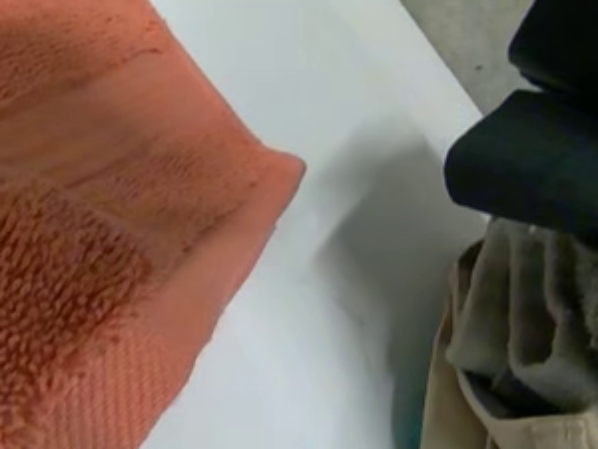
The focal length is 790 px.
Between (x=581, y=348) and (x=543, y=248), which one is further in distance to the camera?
(x=543, y=248)

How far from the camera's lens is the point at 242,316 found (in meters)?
0.25

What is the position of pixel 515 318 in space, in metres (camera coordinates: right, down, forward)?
(0.066, 0.029, 0.259)

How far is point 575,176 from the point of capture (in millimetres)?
228

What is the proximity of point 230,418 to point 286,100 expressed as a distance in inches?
6.86

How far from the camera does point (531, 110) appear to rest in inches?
9.88

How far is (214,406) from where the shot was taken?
0.22 m

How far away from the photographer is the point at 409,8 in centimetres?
64.0

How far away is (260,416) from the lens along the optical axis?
232 mm

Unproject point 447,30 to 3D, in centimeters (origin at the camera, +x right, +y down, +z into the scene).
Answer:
(11.3, -15.1, 63.8)

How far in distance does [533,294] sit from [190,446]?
0.409 feet

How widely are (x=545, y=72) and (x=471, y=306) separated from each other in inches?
3.17

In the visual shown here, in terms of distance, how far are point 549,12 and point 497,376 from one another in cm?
10.8

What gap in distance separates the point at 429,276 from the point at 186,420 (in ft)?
0.66

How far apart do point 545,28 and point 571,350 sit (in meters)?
0.09

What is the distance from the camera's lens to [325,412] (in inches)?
10.19

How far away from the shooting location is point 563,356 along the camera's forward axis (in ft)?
0.75

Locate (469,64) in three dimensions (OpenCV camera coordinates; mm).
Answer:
(130, -125, 643)

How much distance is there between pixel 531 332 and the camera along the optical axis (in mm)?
252
